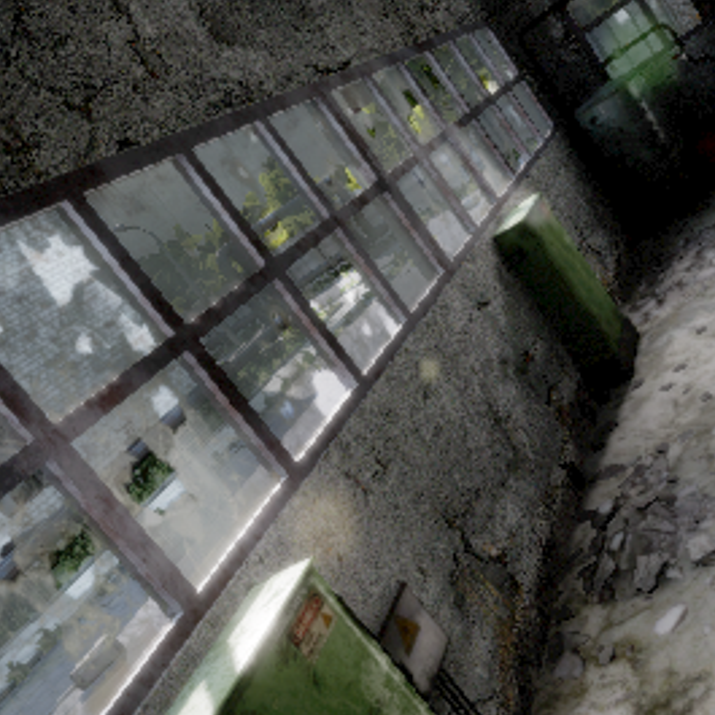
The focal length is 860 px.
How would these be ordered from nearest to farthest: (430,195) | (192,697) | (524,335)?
(192,697) < (524,335) < (430,195)

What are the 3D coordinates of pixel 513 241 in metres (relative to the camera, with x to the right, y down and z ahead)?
(1.99, -1.46, 10.49)

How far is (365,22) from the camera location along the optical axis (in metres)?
10.7

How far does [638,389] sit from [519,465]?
2.73m

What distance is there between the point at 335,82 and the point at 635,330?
546 cm

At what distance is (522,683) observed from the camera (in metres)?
6.77

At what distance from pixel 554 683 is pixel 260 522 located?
2893mm

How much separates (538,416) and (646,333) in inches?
133

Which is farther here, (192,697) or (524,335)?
(524,335)

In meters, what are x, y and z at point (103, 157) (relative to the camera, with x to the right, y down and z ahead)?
(-1.64, -1.35, 5.97)

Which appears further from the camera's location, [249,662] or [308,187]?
[308,187]

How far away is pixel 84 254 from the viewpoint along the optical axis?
3932cm

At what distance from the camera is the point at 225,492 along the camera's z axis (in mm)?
21612

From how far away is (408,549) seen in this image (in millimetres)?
6483

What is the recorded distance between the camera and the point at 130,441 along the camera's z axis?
3228 cm

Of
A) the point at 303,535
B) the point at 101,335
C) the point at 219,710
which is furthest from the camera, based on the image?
the point at 101,335

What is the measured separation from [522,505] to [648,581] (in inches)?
59.4

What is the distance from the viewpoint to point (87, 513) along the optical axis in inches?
189

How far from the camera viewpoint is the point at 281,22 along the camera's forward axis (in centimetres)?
892

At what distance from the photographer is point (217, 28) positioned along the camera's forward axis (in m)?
7.87

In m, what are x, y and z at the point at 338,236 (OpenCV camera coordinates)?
(-0.13, -1.14, 8.00)

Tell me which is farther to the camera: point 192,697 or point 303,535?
point 303,535

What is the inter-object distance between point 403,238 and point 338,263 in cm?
3277
